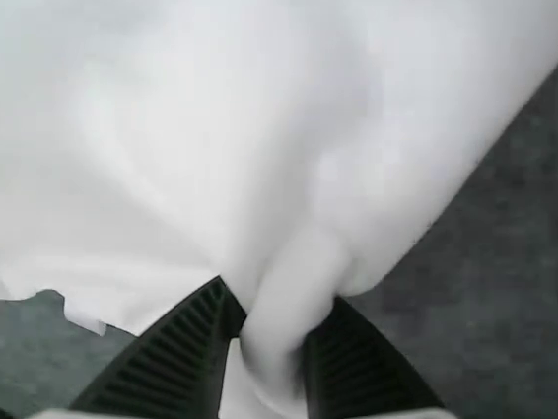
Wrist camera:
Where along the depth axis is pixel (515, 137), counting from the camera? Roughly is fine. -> 11 cm
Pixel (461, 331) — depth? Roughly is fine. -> 15 cm
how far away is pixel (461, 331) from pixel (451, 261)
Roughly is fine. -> 3 cm
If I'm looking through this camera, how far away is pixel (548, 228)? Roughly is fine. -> 12 cm
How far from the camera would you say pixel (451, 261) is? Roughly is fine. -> 14 cm
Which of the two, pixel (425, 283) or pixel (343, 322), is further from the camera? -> pixel (425, 283)
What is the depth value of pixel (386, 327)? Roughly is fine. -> 16 cm
